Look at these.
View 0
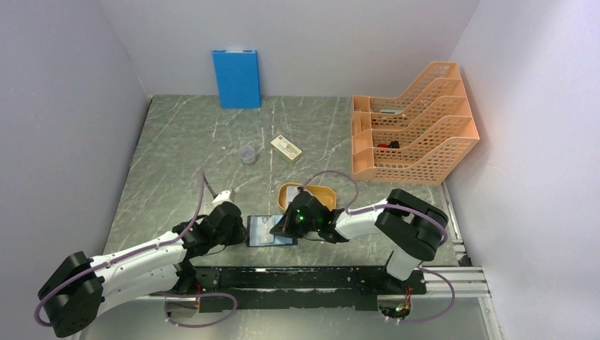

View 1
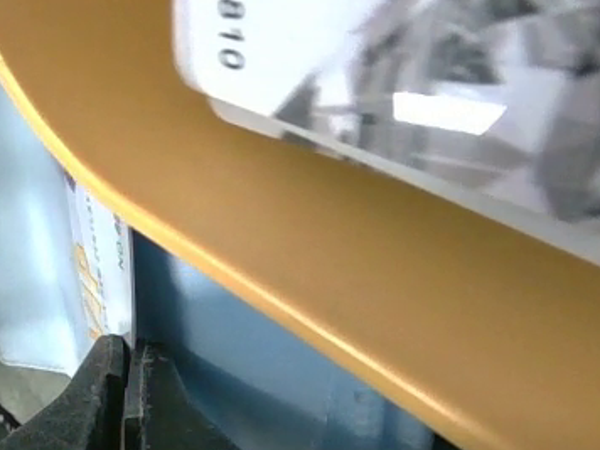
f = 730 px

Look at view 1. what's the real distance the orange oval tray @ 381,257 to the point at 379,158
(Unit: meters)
approximately 0.008 meters
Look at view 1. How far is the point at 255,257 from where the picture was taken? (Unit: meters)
approximately 0.062 meters
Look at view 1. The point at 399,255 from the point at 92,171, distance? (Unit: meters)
approximately 0.030 meters
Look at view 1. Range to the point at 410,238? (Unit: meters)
approximately 0.064 meters
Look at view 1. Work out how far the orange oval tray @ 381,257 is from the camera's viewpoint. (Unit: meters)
approximately 0.063 meters
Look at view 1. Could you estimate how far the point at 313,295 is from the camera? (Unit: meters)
approximately 0.059 meters
